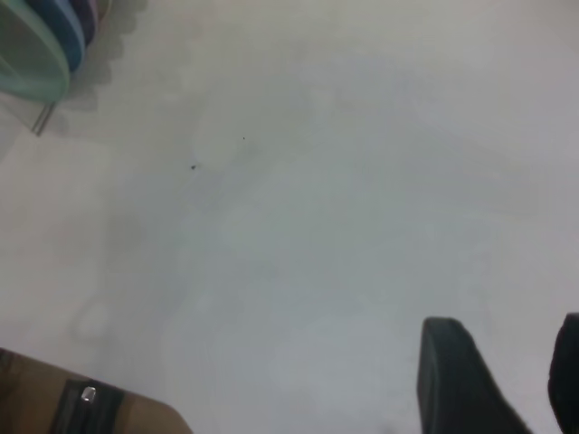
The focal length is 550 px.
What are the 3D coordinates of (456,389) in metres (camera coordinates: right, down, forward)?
(0.029, 0.028, 0.094)

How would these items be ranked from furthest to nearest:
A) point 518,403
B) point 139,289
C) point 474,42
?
point 474,42 > point 139,289 > point 518,403

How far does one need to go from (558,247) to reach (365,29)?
1.106 ft

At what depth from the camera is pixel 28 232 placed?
2.011ft

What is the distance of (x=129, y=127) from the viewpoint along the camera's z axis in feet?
2.143

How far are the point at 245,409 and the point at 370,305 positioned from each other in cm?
15.7

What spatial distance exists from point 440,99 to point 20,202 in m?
0.491

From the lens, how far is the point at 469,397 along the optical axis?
3.61 inches

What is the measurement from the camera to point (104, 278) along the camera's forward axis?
1.919 ft

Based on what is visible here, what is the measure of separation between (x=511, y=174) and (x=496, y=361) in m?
0.200

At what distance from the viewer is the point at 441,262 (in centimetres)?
56.1

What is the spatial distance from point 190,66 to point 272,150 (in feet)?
0.521

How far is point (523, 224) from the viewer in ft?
1.867

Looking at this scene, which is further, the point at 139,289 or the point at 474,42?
the point at 474,42

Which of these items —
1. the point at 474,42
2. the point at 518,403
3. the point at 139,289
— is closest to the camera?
the point at 518,403

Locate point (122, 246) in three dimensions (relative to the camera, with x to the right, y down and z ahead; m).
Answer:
(-0.175, 0.027, 0.597)

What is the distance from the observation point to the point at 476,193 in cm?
58.6

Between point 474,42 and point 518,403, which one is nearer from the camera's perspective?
point 518,403

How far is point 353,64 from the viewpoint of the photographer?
0.660 m

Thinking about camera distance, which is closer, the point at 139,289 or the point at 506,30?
the point at 139,289

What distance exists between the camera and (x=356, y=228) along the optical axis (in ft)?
1.910

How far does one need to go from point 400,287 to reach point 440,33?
32.1cm

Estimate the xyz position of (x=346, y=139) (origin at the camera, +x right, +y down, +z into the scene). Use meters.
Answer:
(0.071, -0.093, 0.623)
